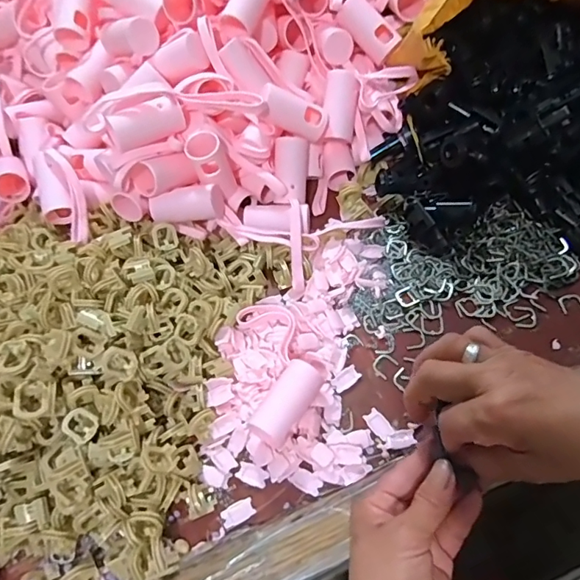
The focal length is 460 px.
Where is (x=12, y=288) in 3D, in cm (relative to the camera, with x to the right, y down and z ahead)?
(-23.4, -0.1, 39.3)

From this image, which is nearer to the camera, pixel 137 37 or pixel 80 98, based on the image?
pixel 137 37

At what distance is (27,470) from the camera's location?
33.9 centimetres

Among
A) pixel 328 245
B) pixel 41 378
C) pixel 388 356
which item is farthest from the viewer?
pixel 328 245

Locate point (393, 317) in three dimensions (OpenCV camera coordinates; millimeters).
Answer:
(90, 24, 400)

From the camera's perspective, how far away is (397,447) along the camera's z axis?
347 mm

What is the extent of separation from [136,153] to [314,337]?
0.223 m

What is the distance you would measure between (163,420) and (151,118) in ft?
0.826

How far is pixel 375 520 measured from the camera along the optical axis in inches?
10.73

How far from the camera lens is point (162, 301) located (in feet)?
1.287

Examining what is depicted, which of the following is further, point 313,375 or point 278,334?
point 278,334

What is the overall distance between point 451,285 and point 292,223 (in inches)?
5.98

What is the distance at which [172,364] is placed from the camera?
368mm

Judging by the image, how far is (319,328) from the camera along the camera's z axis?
39.4 centimetres

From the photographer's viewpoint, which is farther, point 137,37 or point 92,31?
point 92,31

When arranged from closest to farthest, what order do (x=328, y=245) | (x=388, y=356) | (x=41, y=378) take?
(x=41, y=378), (x=388, y=356), (x=328, y=245)

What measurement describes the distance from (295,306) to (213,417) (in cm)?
11.8

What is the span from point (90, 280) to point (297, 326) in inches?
6.82

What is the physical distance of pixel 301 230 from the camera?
0.422m

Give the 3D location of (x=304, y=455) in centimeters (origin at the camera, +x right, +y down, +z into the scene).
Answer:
(1.1, 12.5, 34.6)

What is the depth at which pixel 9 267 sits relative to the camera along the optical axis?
41.2 cm

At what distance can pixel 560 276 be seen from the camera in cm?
39.8

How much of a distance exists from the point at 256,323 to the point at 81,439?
0.161 meters
